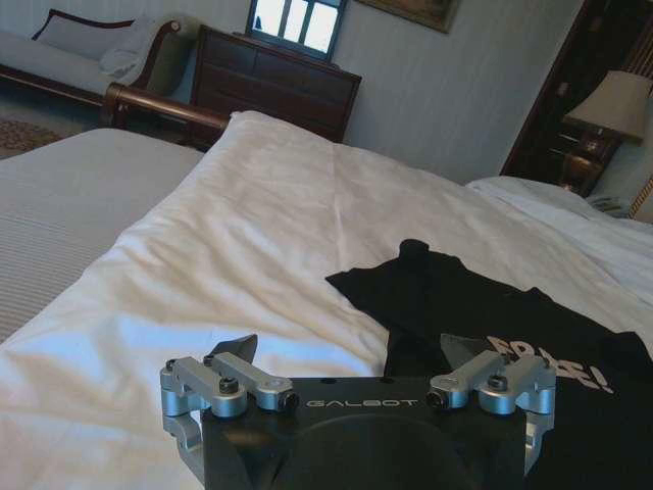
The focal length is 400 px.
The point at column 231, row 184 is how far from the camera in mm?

approximately 801 millimeters

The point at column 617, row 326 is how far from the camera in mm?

approximately 753 millimeters

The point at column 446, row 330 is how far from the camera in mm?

approximately 525 millimeters

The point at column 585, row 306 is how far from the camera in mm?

approximately 779 millimeters

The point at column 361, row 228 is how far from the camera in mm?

approximately 769 millimeters

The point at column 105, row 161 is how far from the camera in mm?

approximately 1182 millimeters

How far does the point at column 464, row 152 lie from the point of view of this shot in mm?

approximately 3619 millimeters

